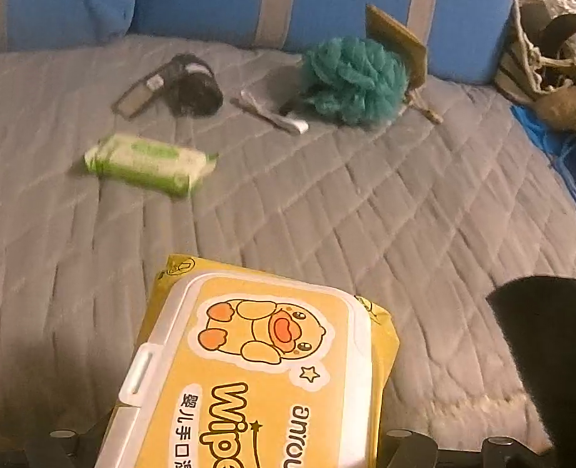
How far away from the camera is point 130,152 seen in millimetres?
374

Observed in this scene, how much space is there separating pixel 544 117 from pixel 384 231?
0.479 metres

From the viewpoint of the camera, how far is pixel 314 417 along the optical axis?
9.8 centimetres

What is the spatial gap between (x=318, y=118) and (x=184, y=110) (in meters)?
0.154

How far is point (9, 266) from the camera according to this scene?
286 mm

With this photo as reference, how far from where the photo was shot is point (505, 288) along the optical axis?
24.0cm

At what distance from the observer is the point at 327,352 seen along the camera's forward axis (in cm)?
11.4

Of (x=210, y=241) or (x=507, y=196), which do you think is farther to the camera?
(x=507, y=196)

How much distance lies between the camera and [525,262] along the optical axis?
0.421 metres

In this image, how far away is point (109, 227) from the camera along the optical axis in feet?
1.095

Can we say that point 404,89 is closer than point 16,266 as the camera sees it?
No

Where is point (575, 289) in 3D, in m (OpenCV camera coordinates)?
(0.150, 0.022, 0.206)

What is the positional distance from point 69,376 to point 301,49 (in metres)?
0.568

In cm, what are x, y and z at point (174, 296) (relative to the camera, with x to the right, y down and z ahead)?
(-3.2, 1.7, 12.6)

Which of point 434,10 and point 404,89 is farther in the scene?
point 434,10

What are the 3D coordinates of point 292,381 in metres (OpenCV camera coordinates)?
(0.001, 0.034, 0.105)

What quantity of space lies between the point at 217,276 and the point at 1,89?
50.0 centimetres

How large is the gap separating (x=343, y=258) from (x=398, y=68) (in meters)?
0.269

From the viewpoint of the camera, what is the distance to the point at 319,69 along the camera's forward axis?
510 mm

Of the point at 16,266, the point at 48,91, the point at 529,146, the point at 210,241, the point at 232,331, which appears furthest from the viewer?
the point at 529,146

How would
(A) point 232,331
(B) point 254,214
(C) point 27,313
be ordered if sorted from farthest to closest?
(B) point 254,214 → (C) point 27,313 → (A) point 232,331

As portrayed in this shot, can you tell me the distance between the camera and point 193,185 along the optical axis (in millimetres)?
379

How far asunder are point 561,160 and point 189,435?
71.0 cm
